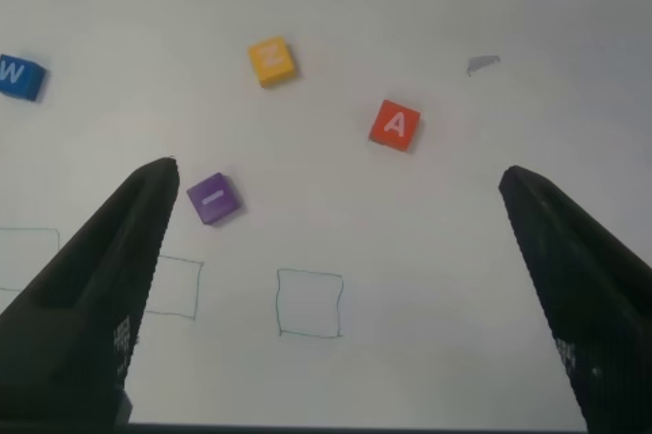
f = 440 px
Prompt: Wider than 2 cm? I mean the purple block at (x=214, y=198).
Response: Yes.

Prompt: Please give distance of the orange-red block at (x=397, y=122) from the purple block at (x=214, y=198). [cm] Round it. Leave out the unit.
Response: 15

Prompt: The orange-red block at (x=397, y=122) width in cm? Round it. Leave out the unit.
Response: 3

